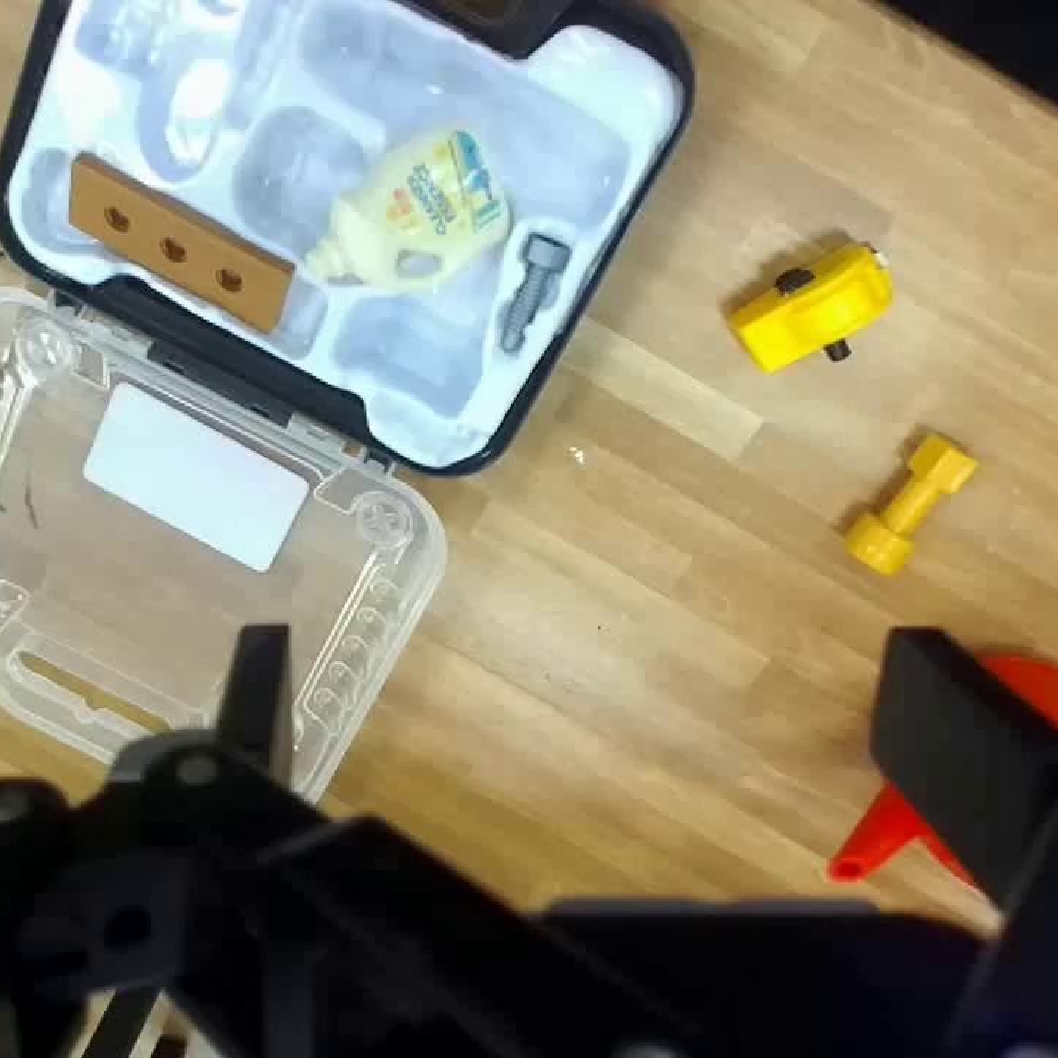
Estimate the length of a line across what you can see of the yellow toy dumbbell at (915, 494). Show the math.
Actual span ≈ 7.0 cm
Edge pixels: (864, 563), (953, 444)
Span in pixels = √((953 − 864)² + (563 − 444)²) = 149 px
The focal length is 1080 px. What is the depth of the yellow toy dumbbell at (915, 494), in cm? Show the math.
Distance from the camera = focal length × actual span / span in pixels = 1080 × 7.0 / 149 = 50.7 cm
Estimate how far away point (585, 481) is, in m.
0.581
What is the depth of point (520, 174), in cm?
49.5
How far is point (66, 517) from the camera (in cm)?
65.4
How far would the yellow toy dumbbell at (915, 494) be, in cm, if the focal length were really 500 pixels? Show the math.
Distance from the camera = focal length × actual span / span in pixels = 500 × 7.0 / 149 = 23.5 cm
